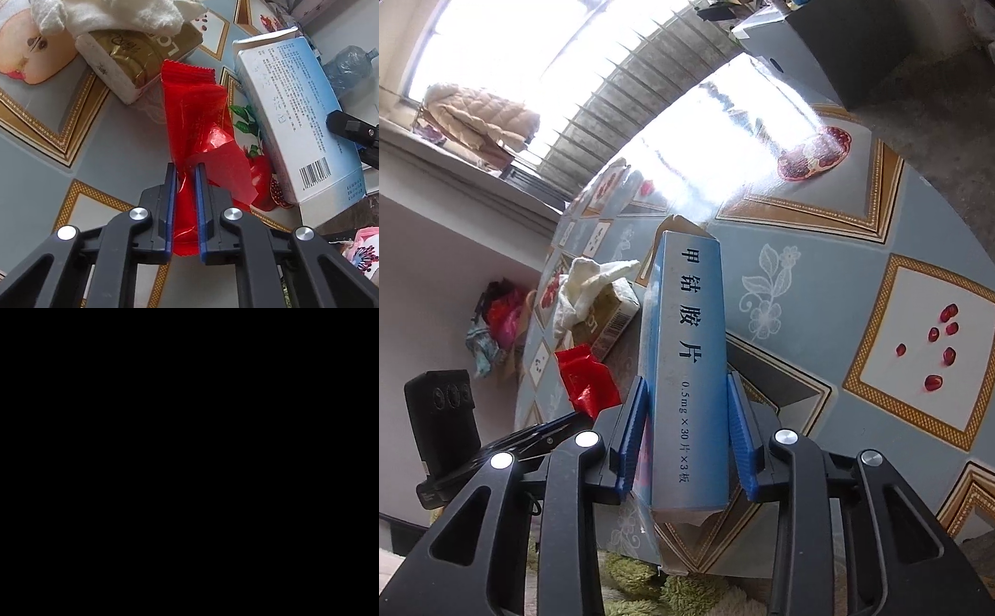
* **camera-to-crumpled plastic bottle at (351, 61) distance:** 1110 mm.
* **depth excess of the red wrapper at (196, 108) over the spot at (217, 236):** 38 mm.
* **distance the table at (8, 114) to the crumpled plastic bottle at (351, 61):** 1604 mm.
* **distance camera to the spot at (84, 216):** 110 mm.
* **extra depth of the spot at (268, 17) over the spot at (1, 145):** 177 mm.
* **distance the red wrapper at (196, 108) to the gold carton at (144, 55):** 44 mm.
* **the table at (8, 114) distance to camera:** 99 mm.
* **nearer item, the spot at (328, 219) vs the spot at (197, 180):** The spot at (197, 180).
